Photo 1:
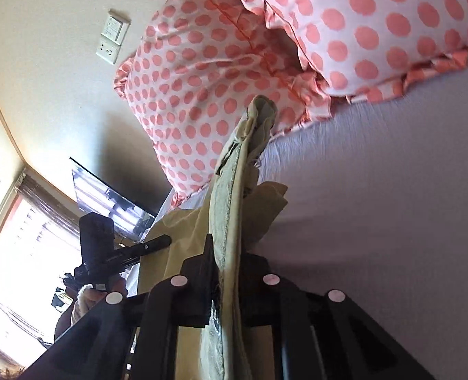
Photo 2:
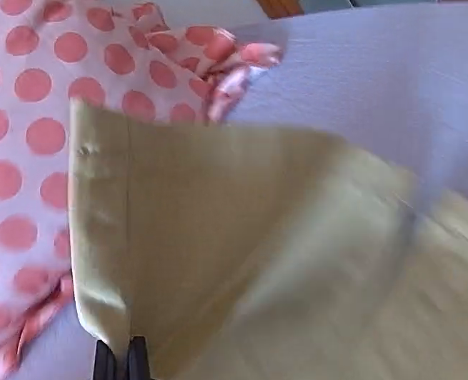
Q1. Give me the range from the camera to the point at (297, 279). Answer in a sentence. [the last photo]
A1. That's 18.4 centimetres.

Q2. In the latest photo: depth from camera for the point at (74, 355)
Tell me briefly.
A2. Somewhere near 25.3 centimetres.

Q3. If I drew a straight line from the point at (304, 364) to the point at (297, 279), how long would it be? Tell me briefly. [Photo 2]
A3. Straight line: 3.8 centimetres.

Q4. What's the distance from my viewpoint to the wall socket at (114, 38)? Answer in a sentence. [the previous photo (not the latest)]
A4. It's 40.3 centimetres away.

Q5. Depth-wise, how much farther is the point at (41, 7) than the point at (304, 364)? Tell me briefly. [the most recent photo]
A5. 14.9 centimetres farther.

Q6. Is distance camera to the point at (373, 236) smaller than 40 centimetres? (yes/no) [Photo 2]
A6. Yes.

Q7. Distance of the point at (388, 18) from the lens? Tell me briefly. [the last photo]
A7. 30.2 centimetres or so.

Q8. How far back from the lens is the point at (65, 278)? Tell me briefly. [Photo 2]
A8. Estimated at 31.7 centimetres.

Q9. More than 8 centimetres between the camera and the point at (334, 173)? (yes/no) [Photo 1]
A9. Yes.

